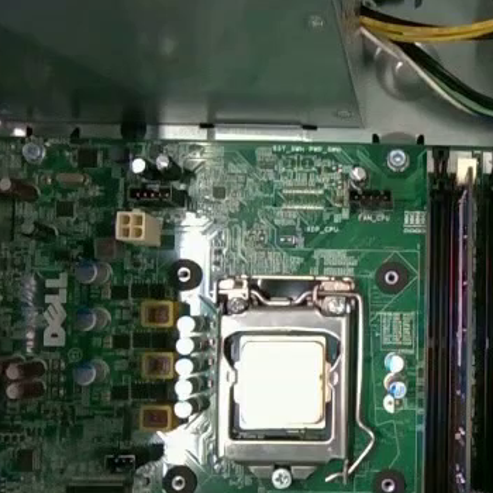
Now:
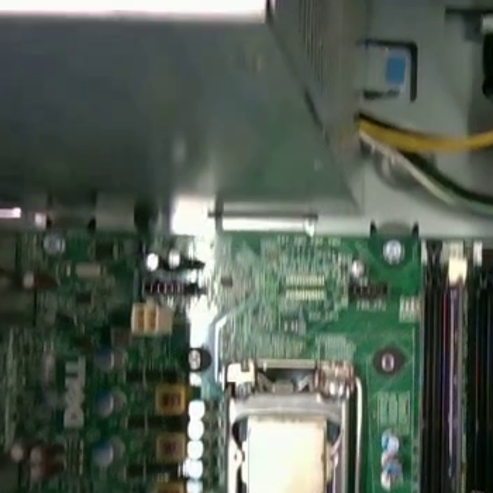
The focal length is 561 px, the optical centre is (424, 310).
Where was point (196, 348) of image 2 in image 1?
[186, 262]
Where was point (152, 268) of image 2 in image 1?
[139, 171]
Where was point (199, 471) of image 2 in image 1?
[188, 391]
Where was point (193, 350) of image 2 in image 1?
[183, 264]
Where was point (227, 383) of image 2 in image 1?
[219, 299]
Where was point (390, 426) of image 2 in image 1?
[394, 345]
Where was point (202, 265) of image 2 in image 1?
[192, 174]
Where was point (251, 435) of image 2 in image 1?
[244, 354]
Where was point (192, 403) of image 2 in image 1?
[181, 319]
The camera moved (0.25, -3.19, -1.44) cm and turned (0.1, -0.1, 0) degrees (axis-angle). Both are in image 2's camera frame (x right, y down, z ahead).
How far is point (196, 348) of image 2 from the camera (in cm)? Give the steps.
Same point in image 1: (186, 262)
Lens distortion: small
Without the rotation = (186, 262) rotated by (-0.1, 0.1, 0) degrees = (187, 263)
Disparity in y = 263 - 348 = -85 px
Pixels from centre = 263 - 310 = -47 px
Depth = (focal length * move down - pixels from centre * move ahead) / disparity = (561 * (-3.19) - (-47) * (-1.44)) / (-85) = (-1789.59 - 67.68) / (-85) = -1857.27 / (-85) = 21.9 cm
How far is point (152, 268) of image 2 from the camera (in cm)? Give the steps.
Same point in image 1: (139, 171)
Lens distortion: small
Without the rotation = (139, 171) rotated by (-0.1, 0.1, 0) degrees = (140, 172)
Disparity in y = 172 - 268 = -96 px
Pixels from centre = 172 - 310 = -138 px
Depth = (focal length * move down - pixels from centre * move ahead) / disparity = (561 * (-3.19) - (-138) * (-1.44)) / (-96) = (-1789.59 - 198.72) / (-96) = -1988.31 / (-96) = 20.7 cm
